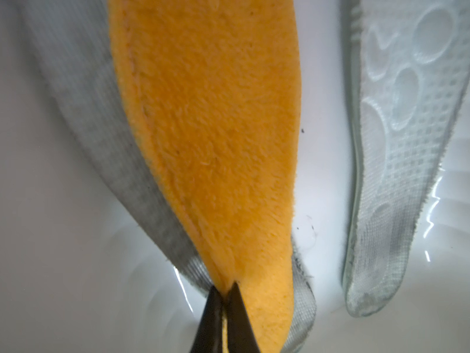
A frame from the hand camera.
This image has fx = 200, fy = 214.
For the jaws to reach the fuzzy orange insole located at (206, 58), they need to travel eight millimetres left, ninety-three millimetres up and nineteen millimetres forward.
